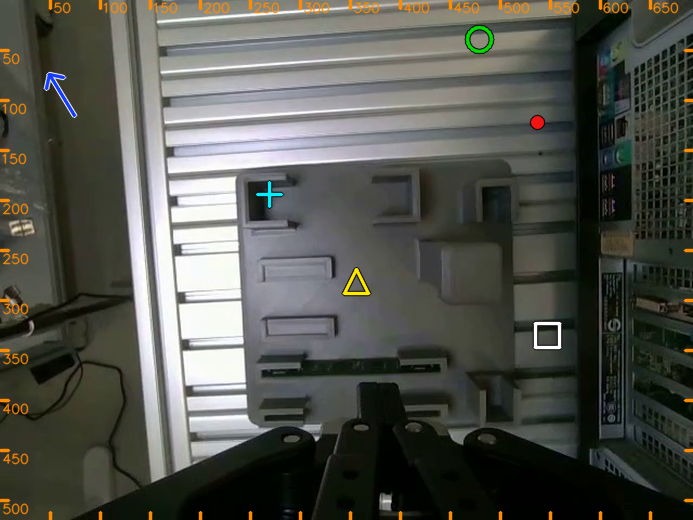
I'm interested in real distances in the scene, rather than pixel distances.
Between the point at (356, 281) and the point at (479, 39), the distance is 215 millimetres.
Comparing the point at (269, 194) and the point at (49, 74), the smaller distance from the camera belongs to the point at (269, 194).
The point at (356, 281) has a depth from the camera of 339 millimetres.
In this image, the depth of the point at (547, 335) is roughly 347 millimetres.
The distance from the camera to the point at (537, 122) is 336 millimetres.
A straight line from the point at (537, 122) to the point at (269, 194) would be 221 millimetres long.
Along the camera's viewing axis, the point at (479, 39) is 334 millimetres out.
